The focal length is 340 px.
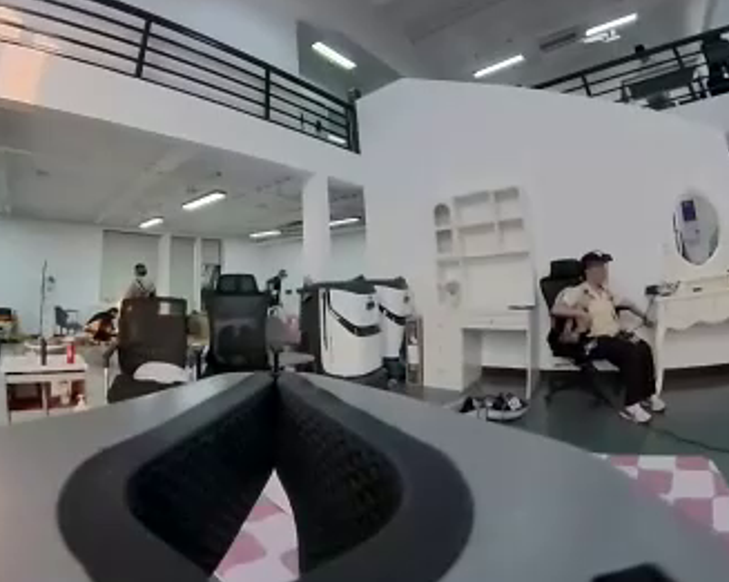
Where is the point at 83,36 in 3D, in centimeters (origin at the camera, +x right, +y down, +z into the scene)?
(-227.4, -206.1, 165.7)

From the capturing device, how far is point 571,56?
5.521m

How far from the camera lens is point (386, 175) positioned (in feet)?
12.801

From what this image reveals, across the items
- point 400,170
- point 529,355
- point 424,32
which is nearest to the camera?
point 529,355

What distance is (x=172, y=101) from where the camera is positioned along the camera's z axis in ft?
7.305

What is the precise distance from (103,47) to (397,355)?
3.957 metres

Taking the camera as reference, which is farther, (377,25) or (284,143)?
(377,25)

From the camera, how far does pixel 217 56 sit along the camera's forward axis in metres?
2.768

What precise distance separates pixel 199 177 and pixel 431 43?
201.87 inches

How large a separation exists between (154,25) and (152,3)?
33.2 centimetres

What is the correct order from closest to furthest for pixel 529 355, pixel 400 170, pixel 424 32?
pixel 529 355 < pixel 400 170 < pixel 424 32

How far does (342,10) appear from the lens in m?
4.008

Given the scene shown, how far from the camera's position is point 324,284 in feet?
9.984

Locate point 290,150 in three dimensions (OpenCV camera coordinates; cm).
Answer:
(-73.4, -146.2, 328.0)

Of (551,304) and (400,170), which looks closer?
(551,304)

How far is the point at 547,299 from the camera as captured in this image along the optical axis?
9.635ft

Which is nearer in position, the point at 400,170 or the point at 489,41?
the point at 400,170

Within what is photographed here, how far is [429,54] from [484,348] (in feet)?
18.665

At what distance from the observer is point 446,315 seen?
3.192 m

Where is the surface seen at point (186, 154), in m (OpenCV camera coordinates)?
(-1.770, -1.338, 2.889)

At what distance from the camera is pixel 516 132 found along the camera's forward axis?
10.133ft

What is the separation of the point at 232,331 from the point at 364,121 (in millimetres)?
3117

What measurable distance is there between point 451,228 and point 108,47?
3700 millimetres
